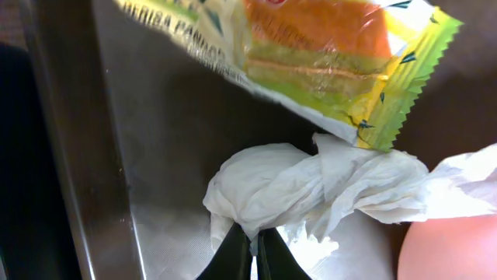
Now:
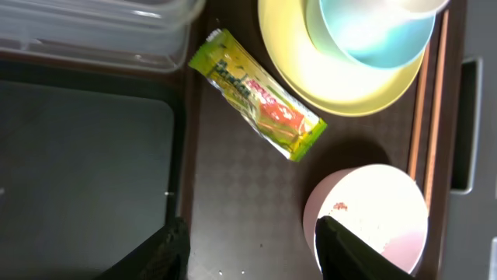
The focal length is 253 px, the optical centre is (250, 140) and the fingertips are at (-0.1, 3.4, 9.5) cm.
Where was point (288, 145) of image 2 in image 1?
[345, 105]
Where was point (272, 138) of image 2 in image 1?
[293, 96]
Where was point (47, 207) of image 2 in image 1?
out of view
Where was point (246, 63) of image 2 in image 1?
out of view
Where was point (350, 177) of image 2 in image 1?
out of view
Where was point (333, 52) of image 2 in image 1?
out of view
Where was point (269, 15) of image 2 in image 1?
out of view
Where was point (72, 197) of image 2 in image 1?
out of view
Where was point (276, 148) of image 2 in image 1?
[308, 119]
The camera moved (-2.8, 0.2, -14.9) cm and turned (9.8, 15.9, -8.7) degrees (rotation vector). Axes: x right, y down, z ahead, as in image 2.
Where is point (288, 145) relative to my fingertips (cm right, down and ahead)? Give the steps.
In image 1: (345, 105)
Lens distortion: small
Corrected for the turn = (345, 105) rotated by (-9.8, -15.9, 8.7) degrees = (271, 158)
Parallax in x = 271 − 288 = -17 px
Pixels from centre = 271 − 250 = 21 px
Depth = (focal length × move right − pixels from centre × move ahead) ÷ parallax = (253 × (-2.8) − 21 × (-14.9)) ÷ (-17) = (-708.4 − (-312.9)) ÷ (-17) = -395.5 ÷ (-17) = 23.3 cm
Right of the camera = (x − centre x) × depth ÷ focal length = (288 − 250) × 23.3 ÷ 253 = 3.5 cm
Down from the camera = (y − centre y) × depth ÷ focal length = (145 − 140) × 23.3 ÷ 253 = 0.5 cm
Offset = (right, down, depth) − fingertips = (3.5, 0.5, 23.3) − (-0.1, 3.4, 9.5) = (3.6, -2.9, 13.8) cm
Between the fingers? no
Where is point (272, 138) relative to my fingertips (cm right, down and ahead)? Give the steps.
In image 1: (293, 96)
Lens distortion: small
Corrected for the turn = (293, 96) rotated by (-9.8, -15.9, 8.7) degrees = (225, 142)
Parallax in x = 225 − 272 = -47 px
Pixels from centre = 225 − 250 = -25 px
Depth = (focal length × move right − pixels from centre × move ahead) ÷ parallax = (253 × (-2.8) − (-25) × (-14.9)) ÷ (-47) = (-708.4 − 372.5) ÷ (-47) = -1080.9 ÷ (-47) = 23.0 cm
Right of the camera = (x − centre x) × depth ÷ focal length = (272 − 250) × 23.0 ÷ 253 = 2.0 cm
Down from the camera = (y − centre y) × depth ÷ focal length = (138 − 140) × 23.0 ÷ 253 = -0.2 cm
Offset = (right, down, depth) − fingertips = (2.0, -0.2, 23.0) − (-0.1, 3.4, 9.5) = (2.1, -3.6, 13.5) cm
Between the fingers? no
